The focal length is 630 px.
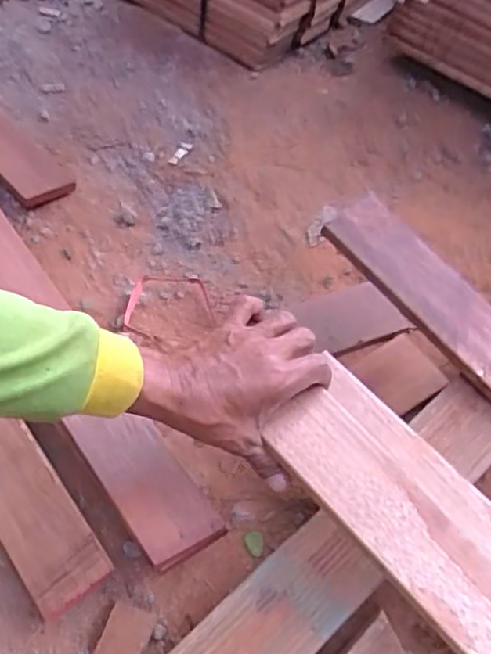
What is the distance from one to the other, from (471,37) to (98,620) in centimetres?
78.4

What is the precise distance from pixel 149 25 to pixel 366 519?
0.796 metres

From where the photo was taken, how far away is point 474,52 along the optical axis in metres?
0.871

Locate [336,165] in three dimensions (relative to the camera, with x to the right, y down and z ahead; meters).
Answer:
(0.100, -0.182, 0.816)

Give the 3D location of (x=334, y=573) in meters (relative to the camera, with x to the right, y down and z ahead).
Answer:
(0.065, 0.182, 0.449)

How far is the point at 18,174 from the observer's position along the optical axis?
2.318 feet

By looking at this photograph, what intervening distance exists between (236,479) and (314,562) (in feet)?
0.357

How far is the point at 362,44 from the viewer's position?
972 mm

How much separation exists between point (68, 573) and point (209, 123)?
60.7cm

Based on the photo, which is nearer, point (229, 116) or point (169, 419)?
point (169, 419)

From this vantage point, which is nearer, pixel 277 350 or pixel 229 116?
pixel 277 350

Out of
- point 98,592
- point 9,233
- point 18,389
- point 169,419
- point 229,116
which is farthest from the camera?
point 229,116

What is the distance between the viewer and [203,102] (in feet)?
2.912

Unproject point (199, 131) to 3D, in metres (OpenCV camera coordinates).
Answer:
(-0.064, -0.237, 0.845)

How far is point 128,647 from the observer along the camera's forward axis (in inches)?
16.58

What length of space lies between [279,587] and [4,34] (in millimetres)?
859

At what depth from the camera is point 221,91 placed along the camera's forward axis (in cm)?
90.5

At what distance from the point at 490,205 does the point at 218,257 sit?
0.335 meters

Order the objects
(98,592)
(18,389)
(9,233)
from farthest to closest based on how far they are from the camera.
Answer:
(9,233), (98,592), (18,389)

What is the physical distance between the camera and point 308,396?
47.0 cm

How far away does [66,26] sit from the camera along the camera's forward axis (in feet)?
3.158

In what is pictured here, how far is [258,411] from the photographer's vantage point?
43.0 centimetres
